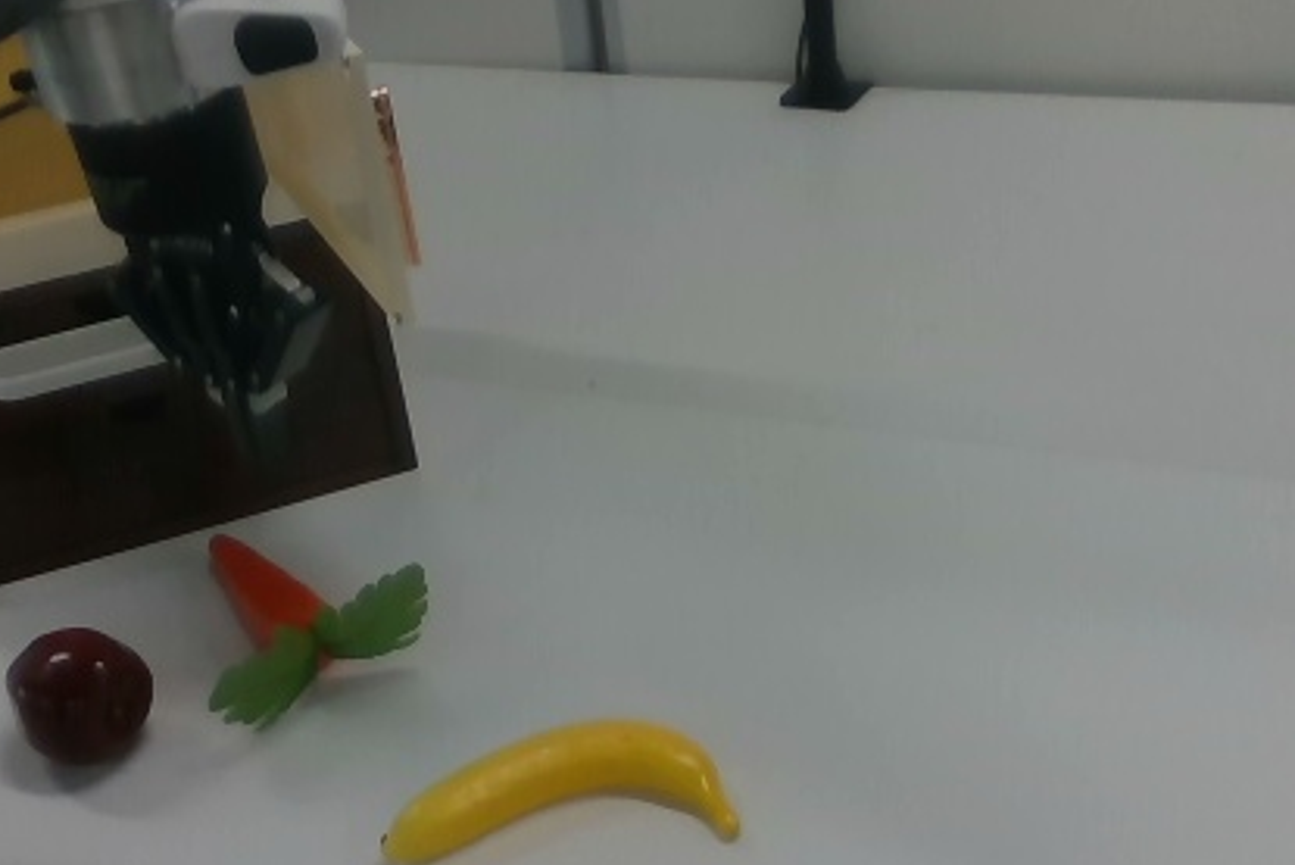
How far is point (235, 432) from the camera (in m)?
0.883
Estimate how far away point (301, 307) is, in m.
0.812
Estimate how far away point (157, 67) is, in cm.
75.8
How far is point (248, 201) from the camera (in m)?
0.809
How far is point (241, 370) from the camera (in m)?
0.852
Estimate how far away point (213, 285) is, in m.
0.826
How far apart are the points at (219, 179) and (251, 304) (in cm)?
6.0
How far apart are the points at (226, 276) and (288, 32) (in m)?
0.113
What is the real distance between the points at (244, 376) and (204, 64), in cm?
15.1
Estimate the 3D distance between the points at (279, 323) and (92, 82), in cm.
12.6
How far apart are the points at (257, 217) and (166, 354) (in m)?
0.100
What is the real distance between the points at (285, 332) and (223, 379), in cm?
6.8
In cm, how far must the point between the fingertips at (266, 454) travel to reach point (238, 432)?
2.0
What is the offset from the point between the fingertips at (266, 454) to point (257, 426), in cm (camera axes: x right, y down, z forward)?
-0.1, -1.3, -2.0
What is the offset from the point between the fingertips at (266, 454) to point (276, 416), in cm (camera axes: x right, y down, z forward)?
0.8, -1.7, -2.1
